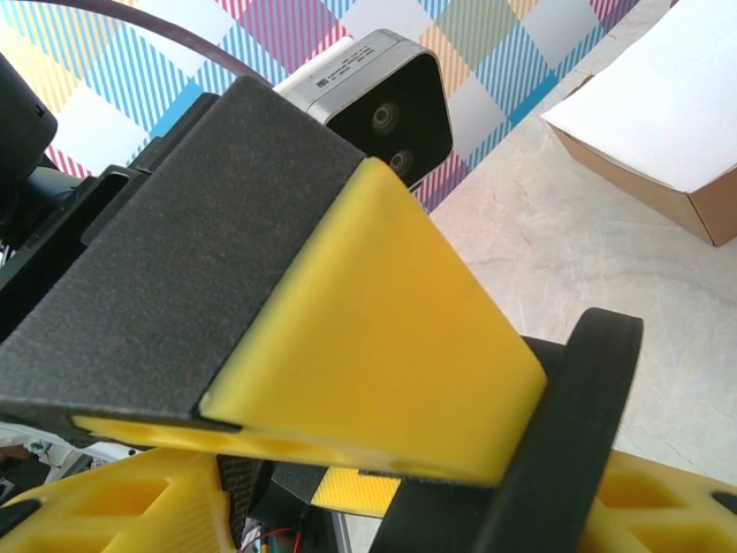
From where the picture was taken, pixel (608, 118) is about 39.0 centimetres away.
Measured from the camera, pixel (308, 130) is 6.0 centimetres away.
The distance from the camera to pixel (78, 168) is 55.8 centimetres.
